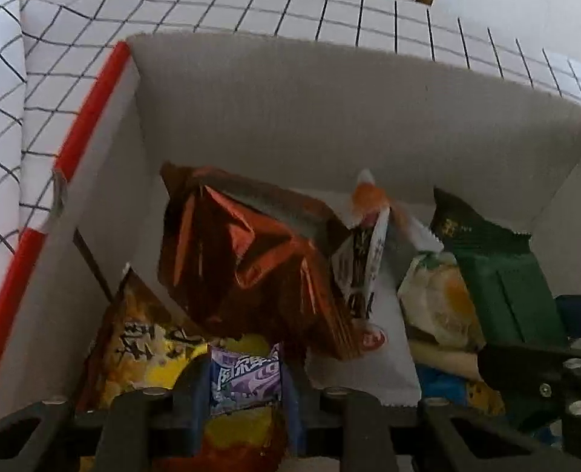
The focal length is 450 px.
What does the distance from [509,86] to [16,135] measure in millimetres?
340

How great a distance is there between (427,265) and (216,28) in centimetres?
30.4

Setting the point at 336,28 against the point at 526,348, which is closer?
the point at 526,348

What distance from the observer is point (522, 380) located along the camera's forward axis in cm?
13.6

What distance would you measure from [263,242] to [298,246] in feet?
0.04

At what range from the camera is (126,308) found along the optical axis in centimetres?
18.0

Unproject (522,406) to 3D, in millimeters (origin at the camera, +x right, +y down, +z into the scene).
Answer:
(87, 61, 144)

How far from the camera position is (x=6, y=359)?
4.81 inches

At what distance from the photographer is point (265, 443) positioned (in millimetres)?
171

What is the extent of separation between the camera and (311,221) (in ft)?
0.60

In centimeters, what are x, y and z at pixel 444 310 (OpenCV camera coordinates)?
(7.6, 3.5, 21.1)

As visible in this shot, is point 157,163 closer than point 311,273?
No

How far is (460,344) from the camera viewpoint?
0.20m

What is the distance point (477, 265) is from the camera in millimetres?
172

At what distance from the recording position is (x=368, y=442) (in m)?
0.08

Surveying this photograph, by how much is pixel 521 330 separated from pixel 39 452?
0.17 meters

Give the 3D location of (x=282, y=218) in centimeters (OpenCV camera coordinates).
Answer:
(-0.3, -0.7, 17.5)

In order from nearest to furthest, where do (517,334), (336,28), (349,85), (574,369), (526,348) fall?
1. (574,369)
2. (526,348)
3. (517,334)
4. (349,85)
5. (336,28)

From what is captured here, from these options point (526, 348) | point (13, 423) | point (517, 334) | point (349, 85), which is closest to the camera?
point (13, 423)

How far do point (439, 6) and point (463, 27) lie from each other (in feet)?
2.26

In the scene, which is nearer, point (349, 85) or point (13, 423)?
point (13, 423)

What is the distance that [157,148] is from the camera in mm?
266

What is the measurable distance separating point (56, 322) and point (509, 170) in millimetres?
260
